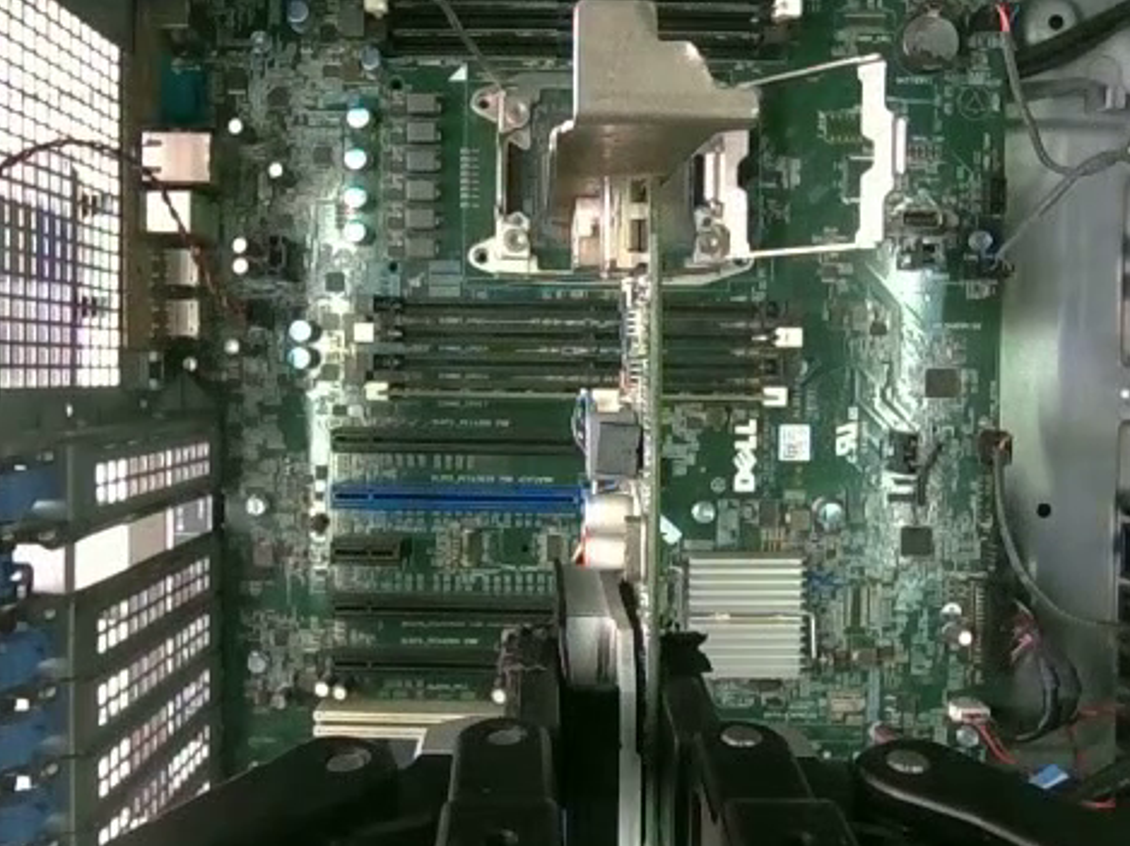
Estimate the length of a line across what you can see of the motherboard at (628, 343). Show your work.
Physical size ≈ 27.7 cm
Edge pixels: (226, 353), (996, 335)
Apparent size = √((996 − 226)² + (353 − 335)²) = 770 px
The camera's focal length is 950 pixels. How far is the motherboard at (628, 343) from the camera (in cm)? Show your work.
Distance = focal length × physical size ÷ apparent size = 950 × 27.7 ÷ 770 = 34.2 cm
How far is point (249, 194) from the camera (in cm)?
34.2
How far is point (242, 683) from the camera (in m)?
0.348
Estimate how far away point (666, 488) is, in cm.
34.3
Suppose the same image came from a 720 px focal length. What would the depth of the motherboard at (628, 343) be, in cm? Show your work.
Distance = focal length × physical size ÷ apparent size = 720 × 27.7 ÷ 770 = 25.9 cm
